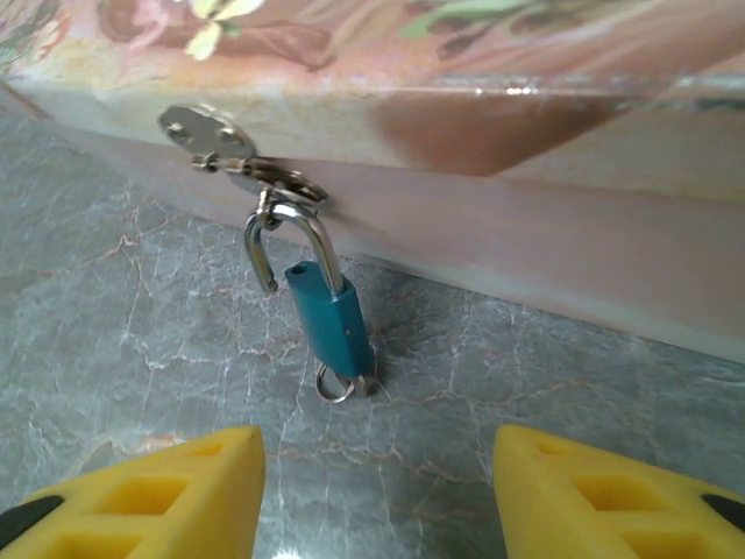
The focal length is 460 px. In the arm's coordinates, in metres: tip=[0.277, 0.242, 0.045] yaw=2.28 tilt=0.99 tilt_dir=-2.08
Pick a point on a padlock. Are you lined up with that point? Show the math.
Padlock: at (333, 326)
Going straight down, the gripper lands at: (433, 456)
Error right in the picture ~ -0.011 m
Error up in the picture ~ 0.028 m
Picture right, in the arm's axes = (cos(yaw), sin(yaw)) = (cos(2.28), sin(2.28)) = (-0.651, 0.759)
Picture up, in the arm's axes = (-sin(yaw), cos(yaw)) = (-0.759, -0.651)
Move = error right * picture right + error up * picture up = -0.011 * (-0.651, 0.759) + 0.028 * (-0.759, -0.651) = (-0.014, -0.027) m
Target = tip + move = (0.277, 0.242) + (-0.014, -0.027) = (0.263, 0.215) m
Distance to move = sqrt((-0.014)**2 + (-0.027)**2) = 0.030 m
Lined up (within 0.02 m)? 0.030 >= 0.02, so no
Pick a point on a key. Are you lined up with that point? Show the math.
Key: at (339, 386)
Going straight down, the gripper lands at: (433, 456)
Error right in the picture ~ -0.028 m
Error up in the picture ~ 0.021 m
Picture right, in the arm's axes = (cos(yaw), sin(yaw)) = (cos(2.28), sin(2.28)) = (-0.651, 0.759)
Picture up, in the arm's axes = (-sin(yaw), cos(yaw)) = (-0.759, -0.651)
Move = error right * picture right + error up * picture up = -0.028 * (-0.651, 0.759) + 0.021 * (-0.759, -0.651) = (0.002, -0.035) m
Target = tip + move = (0.277, 0.242) + (0.002, -0.035) = (0.279, 0.207) m
Distance to move = sqrt(0.002**2 + (-0.035)**2) = 0.035 m
Lined up (within 0.02 m)? 0.035 >= 0.02, so no
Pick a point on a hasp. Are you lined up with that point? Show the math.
Hasp: at (221, 144)
Going straight down, the gripper lands at: (433, 456)
Error right in the picture ~ -0.007 m
Error up in the picture ~ 0.047 m
Picture right, in the arm's axes = (cos(yaw), sin(yaw)) = (cos(2.28), sin(2.28)) = (-0.651, 0.759)
Picture up, in the arm's axes = (-sin(yaw), cos(yaw)) = (-0.759, -0.651)
Move = error right * picture right + error up * picture up = -0.007 * (-0.651, 0.759) + 0.047 * (-0.759, -0.651) = (-0.031, -0.036) m
Target = tip + move = (0.277, 0.242) + (-0.031, -0.036) = (0.246, 0.206) m
Distance to move = sqrt((-0.031)**2 + (-0.036)**2) = 0.048 m
Lined up (within 0.02 m)? 0.048 >= 0.02, so no
